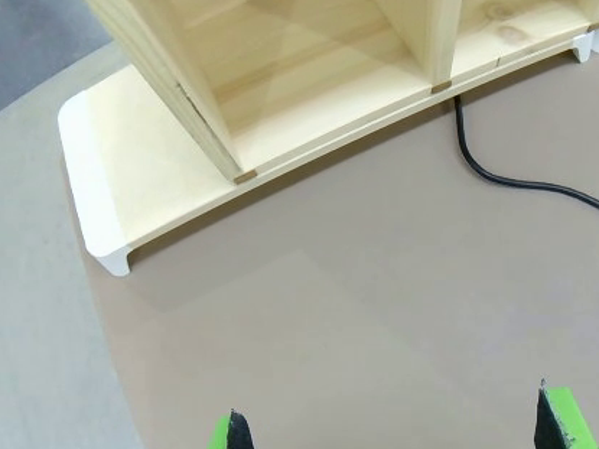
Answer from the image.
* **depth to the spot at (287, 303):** 479 millimeters
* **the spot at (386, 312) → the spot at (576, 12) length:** 355 millimeters
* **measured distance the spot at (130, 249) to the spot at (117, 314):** 77 millimeters
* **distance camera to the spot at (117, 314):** 506 millimeters
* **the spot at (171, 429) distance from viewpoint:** 463 millimeters
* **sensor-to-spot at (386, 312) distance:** 460 millimeters
